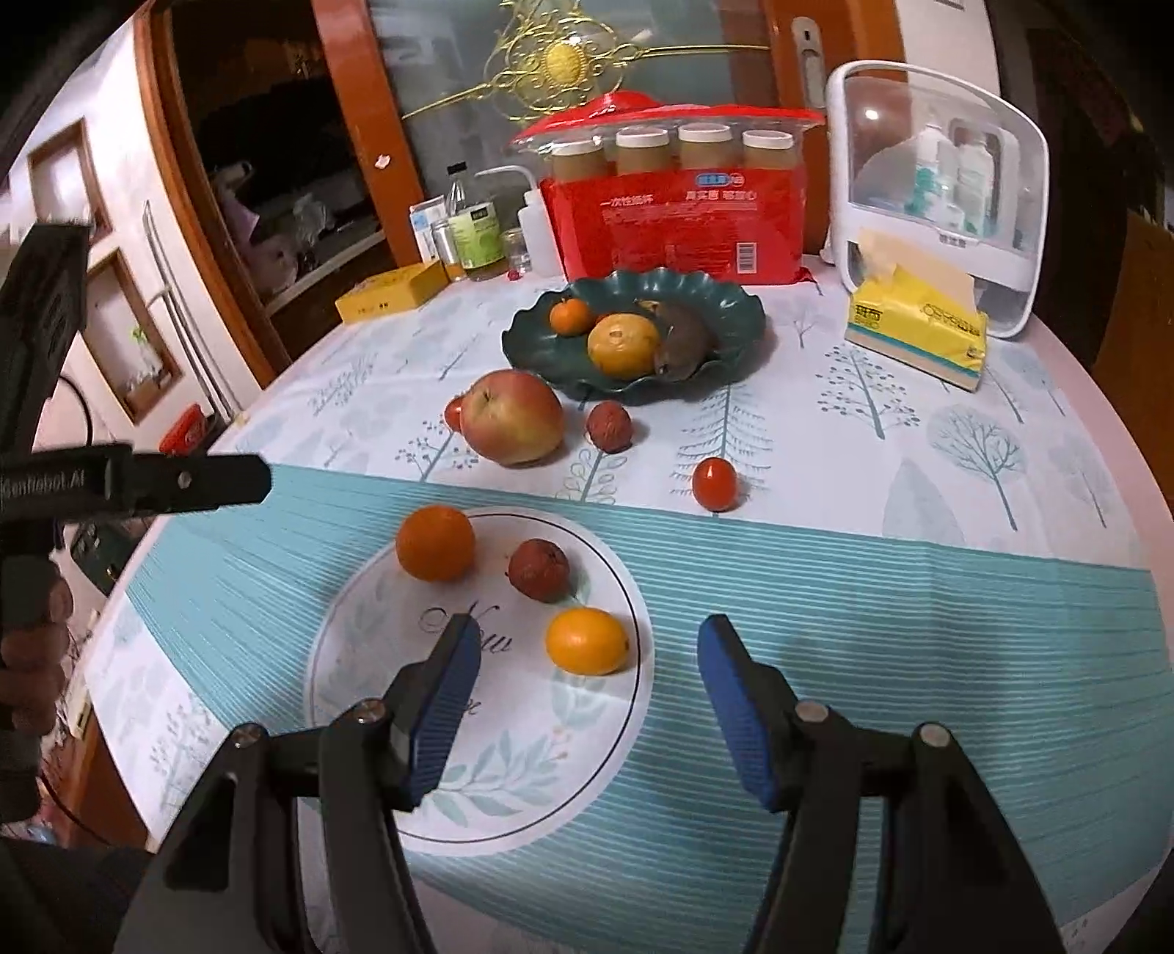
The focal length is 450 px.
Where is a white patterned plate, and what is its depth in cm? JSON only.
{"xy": [544, 737], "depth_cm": 18.5}
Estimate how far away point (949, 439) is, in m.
0.25
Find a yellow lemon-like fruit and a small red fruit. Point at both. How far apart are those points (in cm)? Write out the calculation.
Yellow lemon-like fruit: pixel (585, 641), depth ≈ 18.6 cm
Small red fruit: pixel (715, 478), depth ≈ 23.8 cm
Difference across the image ≈ 10.1 cm
Depth difference = 23.8 − 18.6 = 5.2 cm
Distance = √(difference across the image² + depth difference²) = √(10.1² + 5.2²) = 11.4 cm
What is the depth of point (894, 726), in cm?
15.0
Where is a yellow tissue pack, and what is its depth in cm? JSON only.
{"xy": [899, 316], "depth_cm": 29.4}
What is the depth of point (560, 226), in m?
0.44
